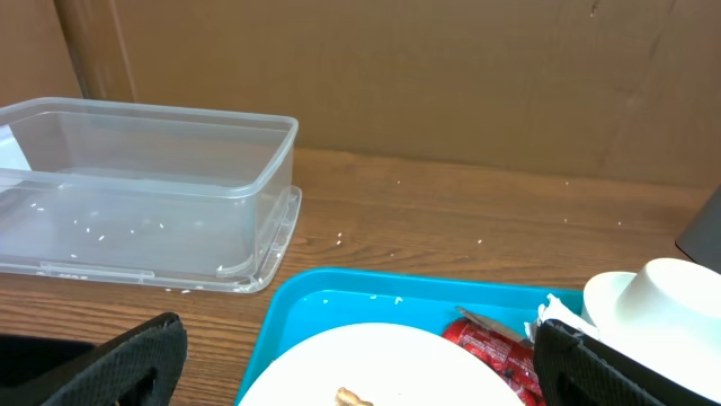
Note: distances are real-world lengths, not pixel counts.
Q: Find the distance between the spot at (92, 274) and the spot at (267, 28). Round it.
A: Around 40 cm.
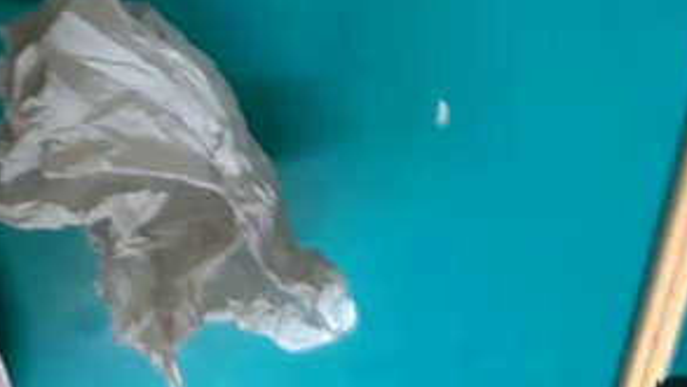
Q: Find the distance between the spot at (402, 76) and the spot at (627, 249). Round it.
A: Around 10 cm.
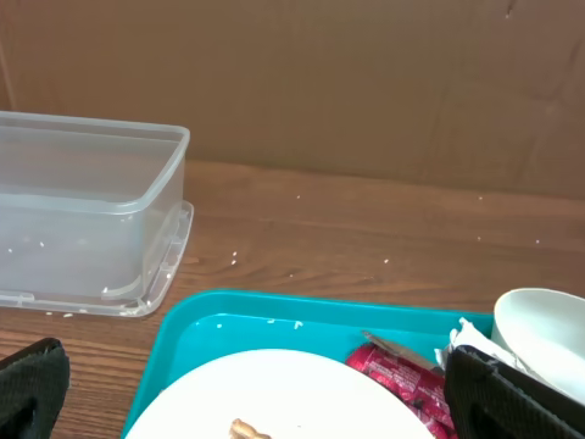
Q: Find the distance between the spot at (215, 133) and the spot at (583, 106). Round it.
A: Around 51 cm.
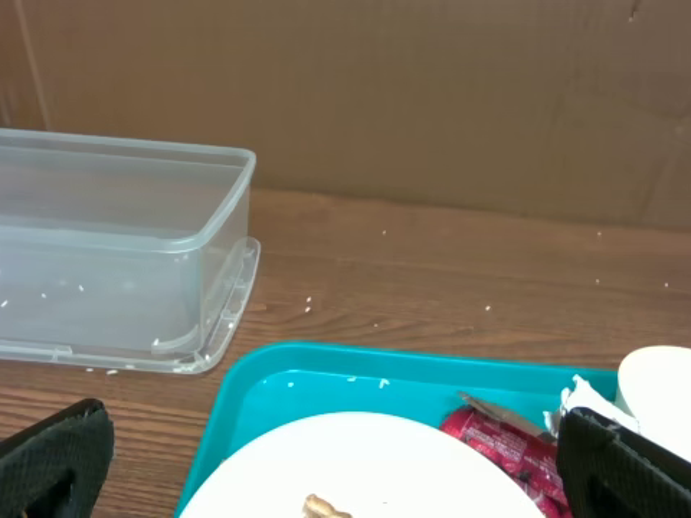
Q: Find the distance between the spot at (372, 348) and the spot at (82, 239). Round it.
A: Around 22 cm.
